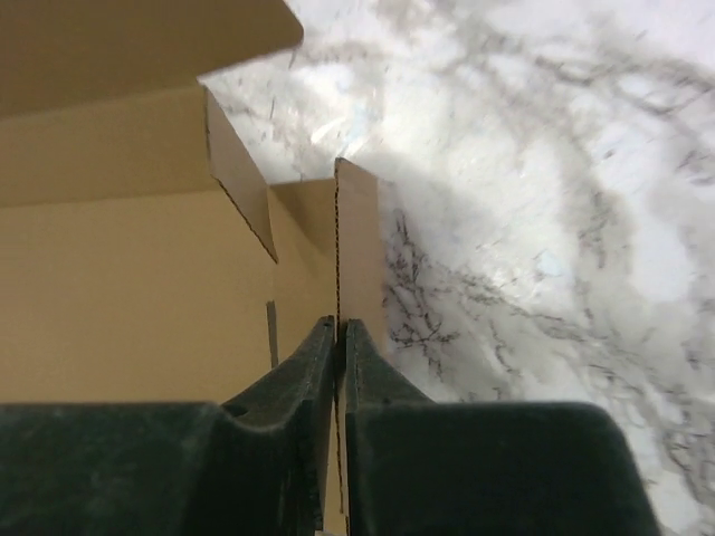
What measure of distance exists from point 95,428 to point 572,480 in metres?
0.034

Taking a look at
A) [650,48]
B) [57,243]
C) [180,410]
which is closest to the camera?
[180,410]

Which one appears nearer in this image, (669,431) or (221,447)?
(221,447)

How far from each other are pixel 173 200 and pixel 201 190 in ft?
0.067

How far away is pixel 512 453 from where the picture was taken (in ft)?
0.101

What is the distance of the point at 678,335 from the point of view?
0.731 feet

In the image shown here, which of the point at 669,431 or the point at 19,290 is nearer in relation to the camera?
the point at 669,431

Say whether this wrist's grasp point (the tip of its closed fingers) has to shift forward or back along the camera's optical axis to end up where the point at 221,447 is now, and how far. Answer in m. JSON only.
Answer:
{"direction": "back", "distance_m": 0.113}

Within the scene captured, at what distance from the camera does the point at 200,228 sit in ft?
0.833

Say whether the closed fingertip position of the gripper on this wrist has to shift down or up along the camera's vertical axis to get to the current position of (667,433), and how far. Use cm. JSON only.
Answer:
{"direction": "down", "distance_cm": 6.6}

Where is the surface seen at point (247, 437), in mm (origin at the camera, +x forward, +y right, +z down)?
(41, -11, 16)

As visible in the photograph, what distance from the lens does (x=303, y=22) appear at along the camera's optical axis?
251 millimetres

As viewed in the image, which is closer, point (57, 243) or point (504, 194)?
point (504, 194)

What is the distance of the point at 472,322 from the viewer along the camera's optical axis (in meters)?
0.242

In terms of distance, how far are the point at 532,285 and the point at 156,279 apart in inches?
8.53

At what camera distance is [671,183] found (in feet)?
0.720

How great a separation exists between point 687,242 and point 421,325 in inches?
5.58

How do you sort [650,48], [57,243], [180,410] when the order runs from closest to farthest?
[180,410] → [650,48] → [57,243]

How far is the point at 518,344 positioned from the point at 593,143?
0.370 ft

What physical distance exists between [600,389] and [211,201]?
0.238 meters

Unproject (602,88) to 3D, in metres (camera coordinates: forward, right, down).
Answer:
(0.224, 0.125, -0.094)

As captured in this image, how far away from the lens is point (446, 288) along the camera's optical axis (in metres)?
0.244

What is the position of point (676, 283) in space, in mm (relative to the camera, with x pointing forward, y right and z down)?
(222, 162, 6)

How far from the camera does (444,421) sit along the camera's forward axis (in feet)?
0.105

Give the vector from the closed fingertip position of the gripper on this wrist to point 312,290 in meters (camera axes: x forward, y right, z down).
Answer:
(0.078, -0.019, -0.009)

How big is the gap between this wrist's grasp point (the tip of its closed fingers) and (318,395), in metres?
0.067

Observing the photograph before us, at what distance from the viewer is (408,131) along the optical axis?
243 mm
